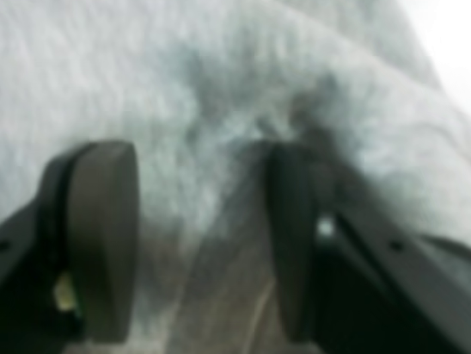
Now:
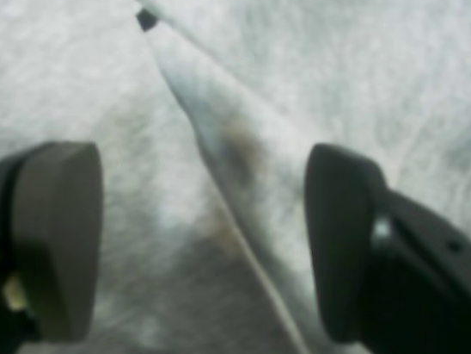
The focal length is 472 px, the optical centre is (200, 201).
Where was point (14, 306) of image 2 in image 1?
on the gripper
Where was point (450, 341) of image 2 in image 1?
on the gripper
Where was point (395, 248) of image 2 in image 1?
on the gripper
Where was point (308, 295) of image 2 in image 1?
out of view
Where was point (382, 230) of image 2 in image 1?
on the gripper
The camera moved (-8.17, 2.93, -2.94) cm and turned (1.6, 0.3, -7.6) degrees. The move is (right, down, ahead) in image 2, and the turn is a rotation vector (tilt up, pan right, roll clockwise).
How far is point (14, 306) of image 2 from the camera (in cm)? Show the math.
In image 1: it moves with the camera, so can't triangulate
Depth ~ 8.7 cm
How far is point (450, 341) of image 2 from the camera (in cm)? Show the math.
In image 1: it moves with the camera, so can't triangulate
Depth ~ 6.8 cm
